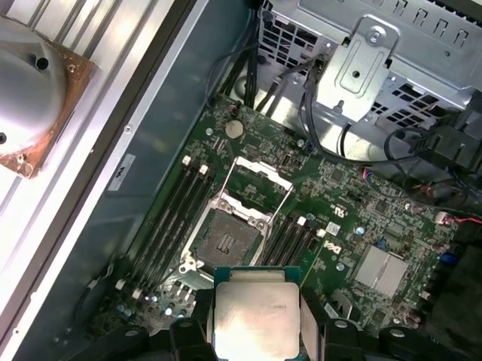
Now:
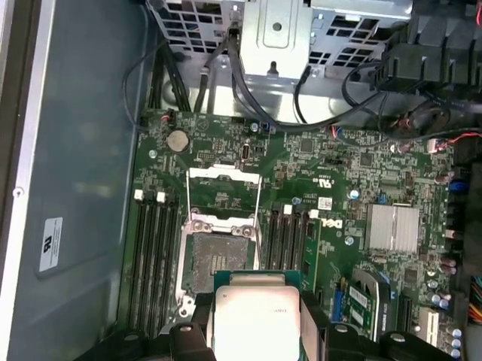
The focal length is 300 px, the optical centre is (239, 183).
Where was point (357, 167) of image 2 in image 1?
[371, 209]
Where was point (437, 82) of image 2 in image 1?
[465, 168]
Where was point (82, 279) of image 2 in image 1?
[123, 209]
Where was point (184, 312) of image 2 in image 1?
[183, 269]
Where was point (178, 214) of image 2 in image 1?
[210, 189]
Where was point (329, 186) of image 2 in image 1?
[342, 215]
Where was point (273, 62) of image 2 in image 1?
[342, 101]
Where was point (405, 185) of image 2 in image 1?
[405, 240]
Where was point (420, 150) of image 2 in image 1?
[429, 217]
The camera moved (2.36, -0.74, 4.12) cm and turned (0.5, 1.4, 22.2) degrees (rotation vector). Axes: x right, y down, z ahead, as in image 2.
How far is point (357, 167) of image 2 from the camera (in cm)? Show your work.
In image 1: (371, 209)
Lens distortion: small
With the camera's turn undone = (371, 209) rotated by (-0.5, -1.4, -22.2) degrees = (363, 161)
Parallax in x = 363 - 357 = 6 px, too small to triangulate
Depth by eye ≈ 28.6 cm
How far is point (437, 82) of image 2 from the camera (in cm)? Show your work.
In image 1: (465, 168)
Lens distortion: small
With the camera's turn undone = (465, 168) rotated by (-0.5, -1.4, -22.2) degrees = (432, 89)
Parallax in y = 89 - 82 = 7 px, too small to triangulate
Depth by eye ≈ 21.4 cm
